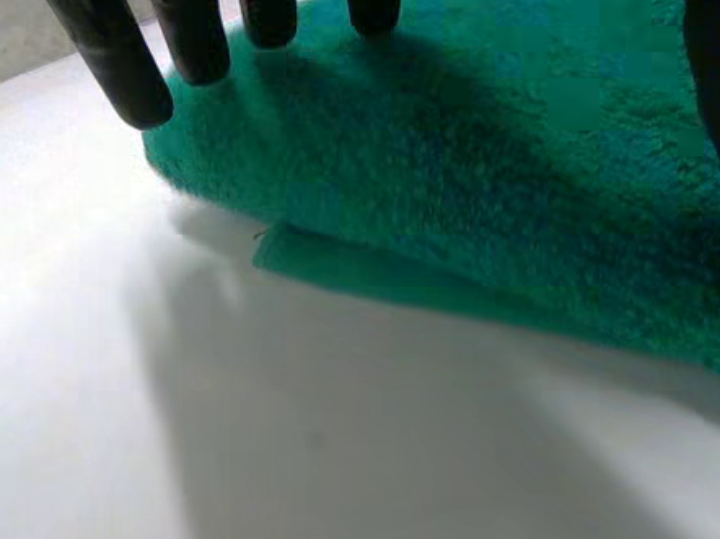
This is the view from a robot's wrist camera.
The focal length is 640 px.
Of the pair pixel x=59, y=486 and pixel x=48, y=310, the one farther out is pixel x=48, y=310.
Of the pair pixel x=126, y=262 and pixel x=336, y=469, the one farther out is pixel x=126, y=262.
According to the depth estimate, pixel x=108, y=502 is 20.6 cm from the camera.
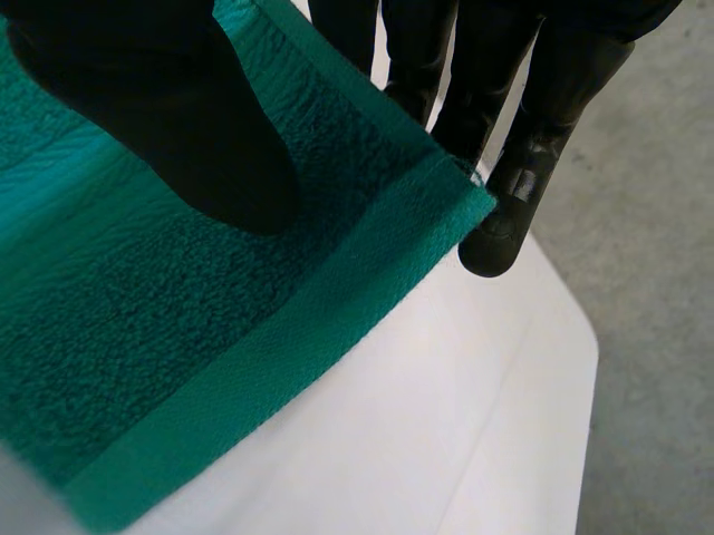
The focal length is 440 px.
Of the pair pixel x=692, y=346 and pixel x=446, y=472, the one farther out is pixel x=692, y=346.
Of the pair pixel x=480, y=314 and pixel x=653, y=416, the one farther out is pixel x=653, y=416.
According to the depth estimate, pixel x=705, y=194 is 52.2 cm from the camera.
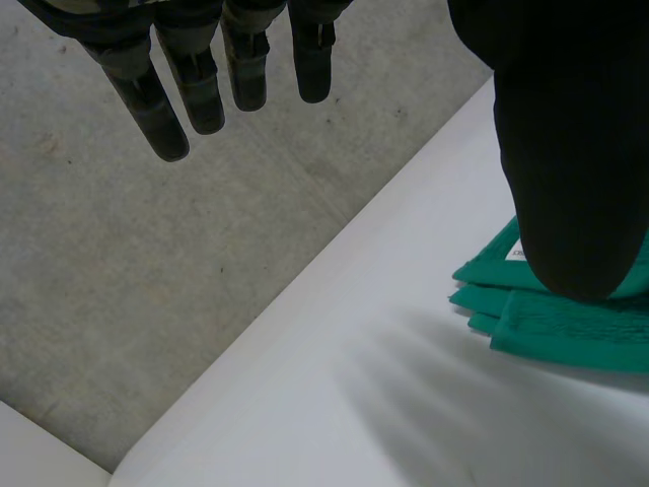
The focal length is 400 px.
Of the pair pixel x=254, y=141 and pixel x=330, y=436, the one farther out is pixel x=254, y=141.
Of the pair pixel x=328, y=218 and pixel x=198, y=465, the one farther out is pixel x=328, y=218.
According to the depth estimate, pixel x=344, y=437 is 28.8 cm from the camera.
